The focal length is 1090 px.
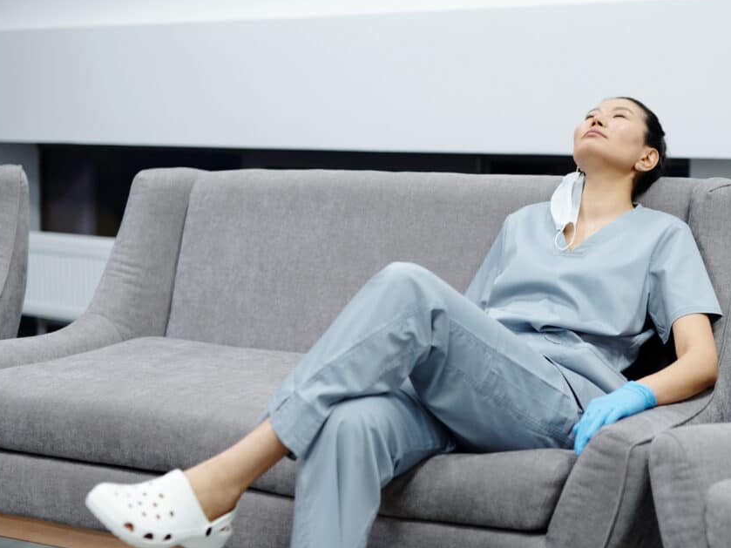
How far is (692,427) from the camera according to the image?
1550 millimetres

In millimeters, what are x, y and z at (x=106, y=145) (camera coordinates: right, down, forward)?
(-1128, -559, 4797)

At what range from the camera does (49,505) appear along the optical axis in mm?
2090

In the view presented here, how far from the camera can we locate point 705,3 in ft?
9.37

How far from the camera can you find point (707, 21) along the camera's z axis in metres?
2.86

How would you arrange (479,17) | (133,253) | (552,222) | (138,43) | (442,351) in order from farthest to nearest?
(138,43)
(479,17)
(133,253)
(552,222)
(442,351)

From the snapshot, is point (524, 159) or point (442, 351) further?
point (524, 159)

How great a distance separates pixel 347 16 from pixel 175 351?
1562 mm

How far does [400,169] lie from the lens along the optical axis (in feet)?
12.5

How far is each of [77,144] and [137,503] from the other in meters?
3.52

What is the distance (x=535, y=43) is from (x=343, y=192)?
1.01 m

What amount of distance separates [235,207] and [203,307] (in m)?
0.25

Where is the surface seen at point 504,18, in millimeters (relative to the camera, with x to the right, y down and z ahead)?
(414, -764, 3235)

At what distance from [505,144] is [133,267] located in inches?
48.7

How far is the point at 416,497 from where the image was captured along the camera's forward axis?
5.73 feet

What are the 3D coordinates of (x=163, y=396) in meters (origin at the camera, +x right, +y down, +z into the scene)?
(-0.38, 0.23, 2.04)

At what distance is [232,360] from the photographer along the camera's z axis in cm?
235

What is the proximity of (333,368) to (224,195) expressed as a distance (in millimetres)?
1084

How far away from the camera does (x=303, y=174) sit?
8.44ft

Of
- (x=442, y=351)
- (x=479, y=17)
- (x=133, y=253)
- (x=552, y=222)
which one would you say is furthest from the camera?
(x=479, y=17)

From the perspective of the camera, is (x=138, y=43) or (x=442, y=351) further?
(x=138, y=43)

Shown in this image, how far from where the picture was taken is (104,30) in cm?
421

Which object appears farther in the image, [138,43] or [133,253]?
[138,43]
